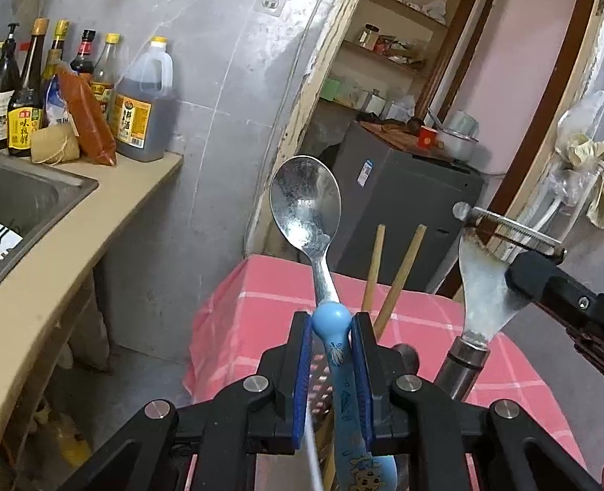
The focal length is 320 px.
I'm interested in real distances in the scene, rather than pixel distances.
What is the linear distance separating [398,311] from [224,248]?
0.517m

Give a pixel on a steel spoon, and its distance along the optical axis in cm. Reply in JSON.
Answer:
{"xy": [306, 201], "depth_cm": 14.7}

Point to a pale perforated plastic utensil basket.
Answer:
[320,377]

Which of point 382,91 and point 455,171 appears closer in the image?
point 455,171

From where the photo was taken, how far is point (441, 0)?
146.9 centimetres

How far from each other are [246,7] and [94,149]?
408 millimetres

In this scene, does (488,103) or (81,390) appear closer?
(81,390)

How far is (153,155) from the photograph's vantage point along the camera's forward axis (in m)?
0.601

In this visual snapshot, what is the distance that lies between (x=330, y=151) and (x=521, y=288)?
165.1 centimetres

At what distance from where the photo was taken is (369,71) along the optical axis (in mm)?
1794

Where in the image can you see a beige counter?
(47,309)

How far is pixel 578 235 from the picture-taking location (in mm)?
686

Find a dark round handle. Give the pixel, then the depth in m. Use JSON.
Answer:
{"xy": [484, 287], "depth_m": 0.130}

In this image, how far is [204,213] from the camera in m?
0.762

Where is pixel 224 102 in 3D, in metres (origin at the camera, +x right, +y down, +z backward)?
(-0.170, -0.304, -0.630)

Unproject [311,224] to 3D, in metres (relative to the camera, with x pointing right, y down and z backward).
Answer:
(0.004, -0.009, -0.146)

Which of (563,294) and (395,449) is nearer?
(395,449)

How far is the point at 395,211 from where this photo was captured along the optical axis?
1186 mm

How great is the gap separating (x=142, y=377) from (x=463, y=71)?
215.6cm

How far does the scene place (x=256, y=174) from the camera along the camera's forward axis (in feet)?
2.368

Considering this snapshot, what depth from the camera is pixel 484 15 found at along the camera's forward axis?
51.88 inches
